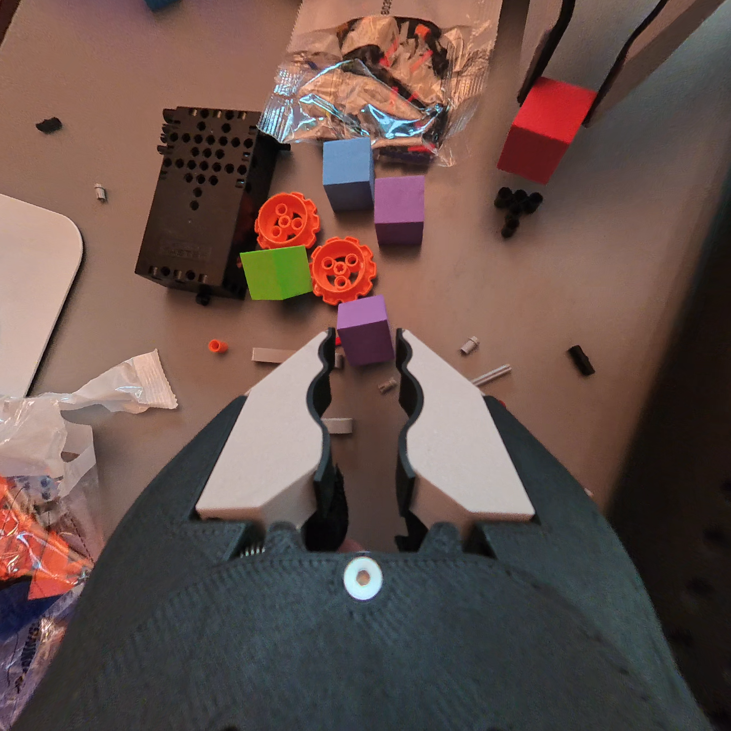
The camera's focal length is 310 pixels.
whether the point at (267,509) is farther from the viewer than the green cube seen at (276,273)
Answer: No
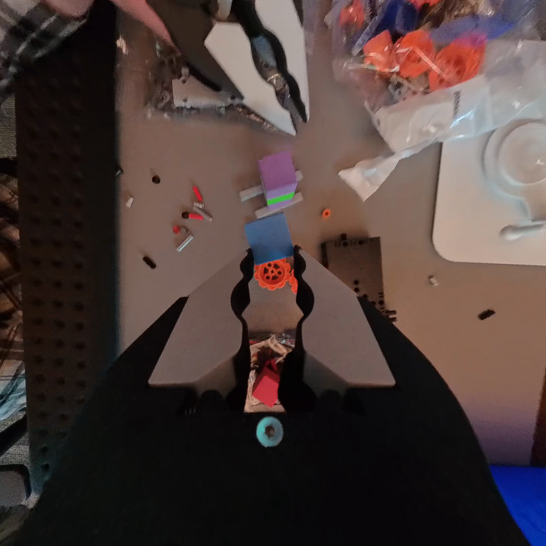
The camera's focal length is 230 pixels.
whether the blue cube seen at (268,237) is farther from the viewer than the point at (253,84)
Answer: No
